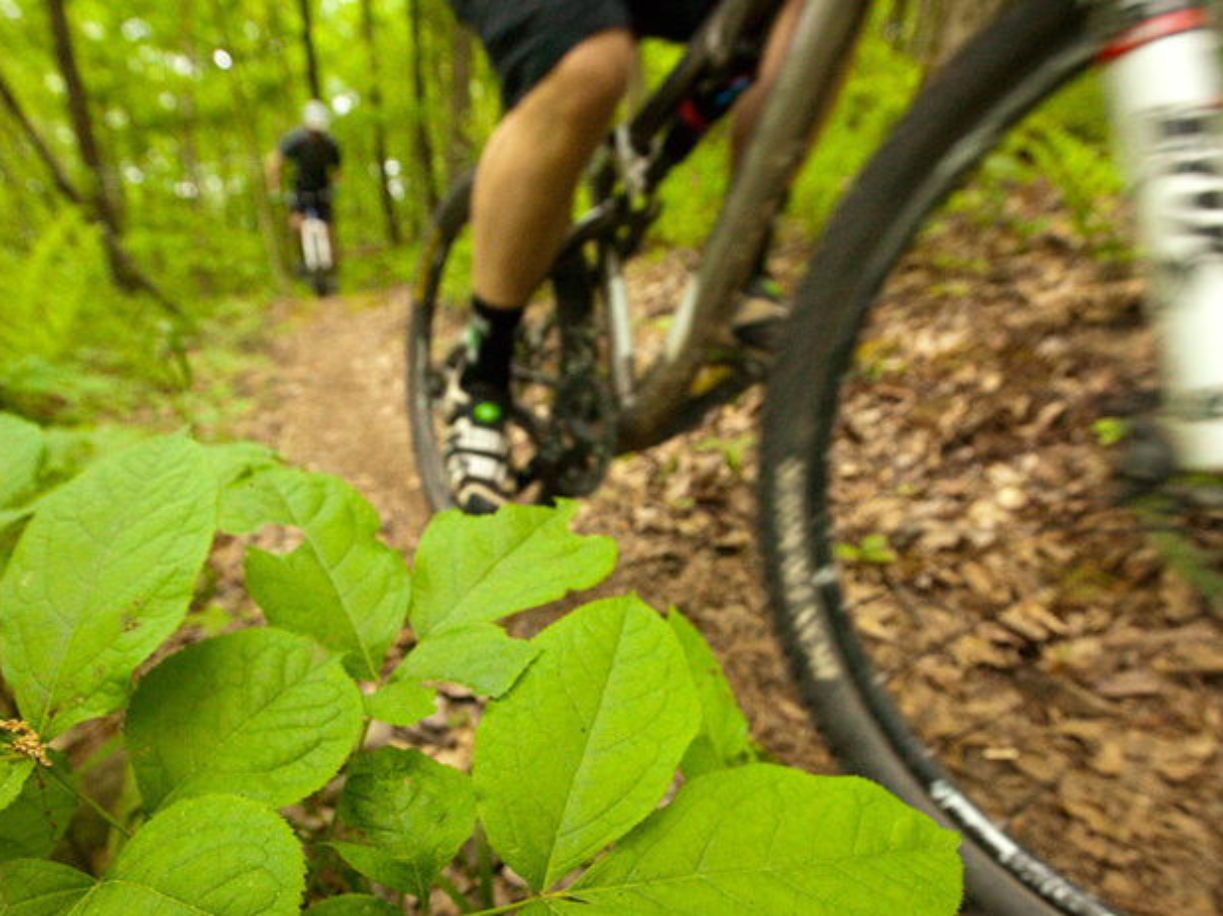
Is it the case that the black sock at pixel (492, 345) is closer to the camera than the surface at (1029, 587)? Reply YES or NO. NO
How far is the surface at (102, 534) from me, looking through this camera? 30.8cm
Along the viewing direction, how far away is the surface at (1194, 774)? 49.4cm
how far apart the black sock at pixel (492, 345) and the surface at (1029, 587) 52.7cm
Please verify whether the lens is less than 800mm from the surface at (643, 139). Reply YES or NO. YES
